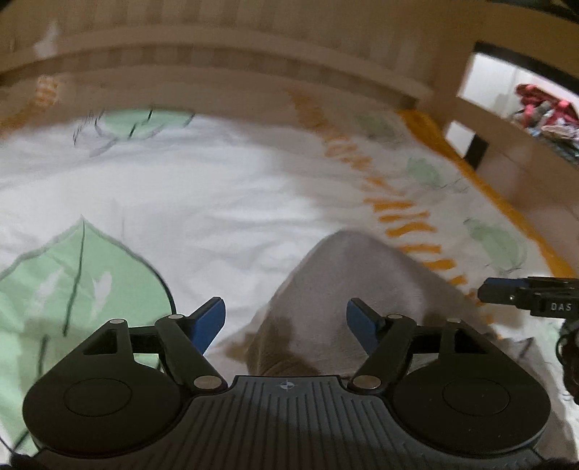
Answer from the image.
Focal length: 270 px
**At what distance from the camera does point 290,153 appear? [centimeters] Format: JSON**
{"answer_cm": 42.3}

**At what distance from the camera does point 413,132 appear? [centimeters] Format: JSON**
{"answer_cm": 76.0}

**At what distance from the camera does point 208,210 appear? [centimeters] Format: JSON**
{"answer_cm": 28.9}

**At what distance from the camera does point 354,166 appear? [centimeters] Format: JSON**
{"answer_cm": 46.7}

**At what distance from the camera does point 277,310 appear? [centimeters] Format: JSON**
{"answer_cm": 20.7}

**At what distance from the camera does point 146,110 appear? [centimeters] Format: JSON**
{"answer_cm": 45.2}

